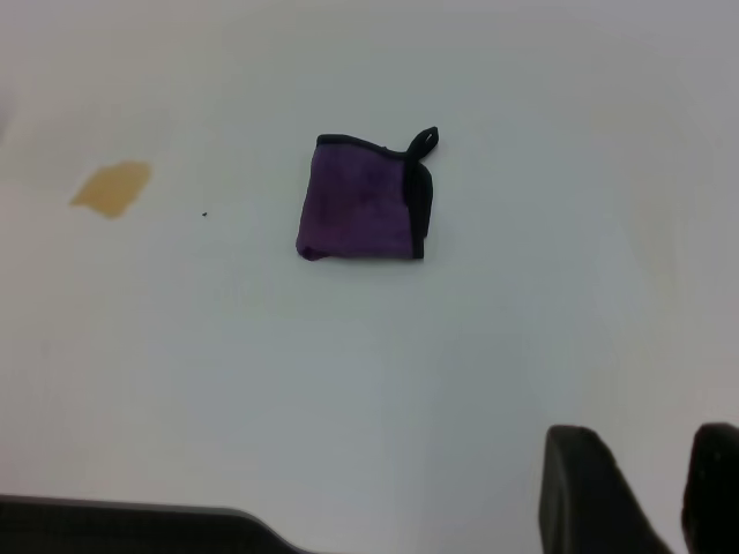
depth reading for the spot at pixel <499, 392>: 19.8 inches.
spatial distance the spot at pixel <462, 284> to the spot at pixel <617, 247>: 5.1 inches.
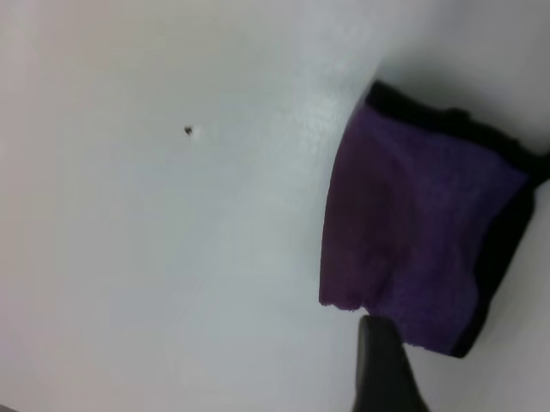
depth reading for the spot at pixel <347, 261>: 10.2 inches.
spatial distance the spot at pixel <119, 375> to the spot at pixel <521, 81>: 11.3 inches.
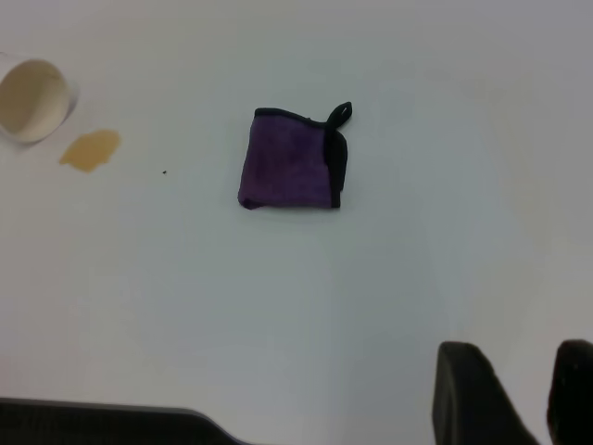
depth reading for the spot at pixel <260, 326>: 19.6 inches.
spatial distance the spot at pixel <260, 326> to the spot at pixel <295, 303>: 1.5 inches.
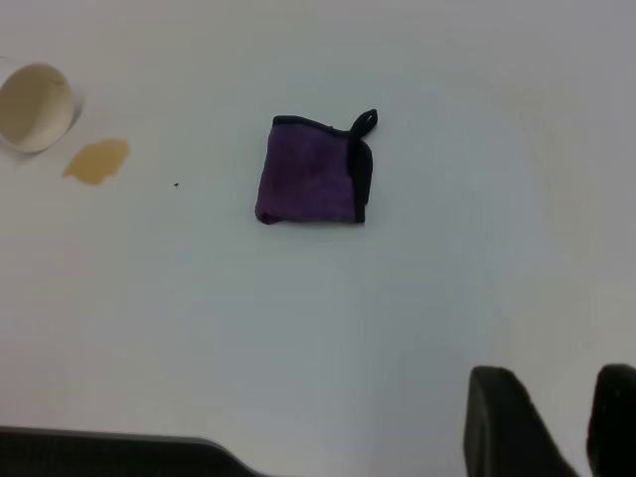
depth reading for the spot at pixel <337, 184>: 22.1 inches.
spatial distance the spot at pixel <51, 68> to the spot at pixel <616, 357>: 22.6 inches.
